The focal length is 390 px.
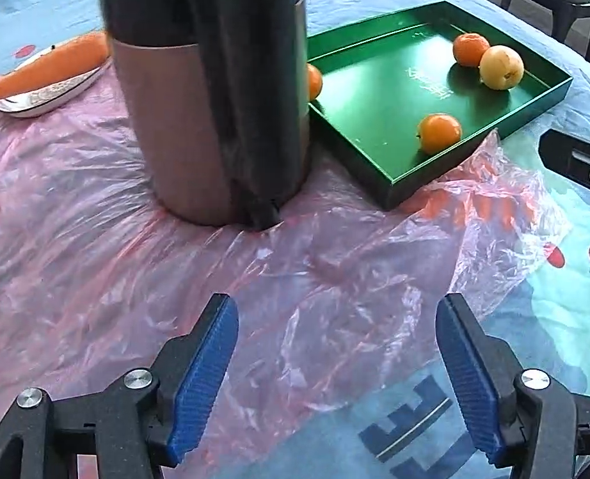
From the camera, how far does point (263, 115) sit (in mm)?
162

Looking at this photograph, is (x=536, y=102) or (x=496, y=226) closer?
(x=496, y=226)

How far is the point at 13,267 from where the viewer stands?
0.28 metres

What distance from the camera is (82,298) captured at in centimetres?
26.3

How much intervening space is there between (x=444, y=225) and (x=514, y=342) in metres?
0.10

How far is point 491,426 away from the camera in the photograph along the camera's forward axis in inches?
2.68

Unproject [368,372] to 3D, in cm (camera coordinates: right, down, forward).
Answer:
(4.4, 8.2, 22.9)

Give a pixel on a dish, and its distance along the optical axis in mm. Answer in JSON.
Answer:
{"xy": [56, 96], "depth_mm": 387}

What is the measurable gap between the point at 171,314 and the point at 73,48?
1.242ft

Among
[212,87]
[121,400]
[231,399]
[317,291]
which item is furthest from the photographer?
[317,291]

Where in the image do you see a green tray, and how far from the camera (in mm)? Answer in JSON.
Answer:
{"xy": [537, 108], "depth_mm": 333}

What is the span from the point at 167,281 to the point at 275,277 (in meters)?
0.08

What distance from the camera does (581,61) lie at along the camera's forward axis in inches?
15.96

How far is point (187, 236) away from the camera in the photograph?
0.30 meters

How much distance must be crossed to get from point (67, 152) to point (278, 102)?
0.919 feet

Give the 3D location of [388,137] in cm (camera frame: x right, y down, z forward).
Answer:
(8.5, -9.3, 34.3)

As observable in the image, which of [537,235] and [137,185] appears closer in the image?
[537,235]

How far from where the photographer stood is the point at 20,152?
0.35m

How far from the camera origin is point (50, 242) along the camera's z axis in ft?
0.95
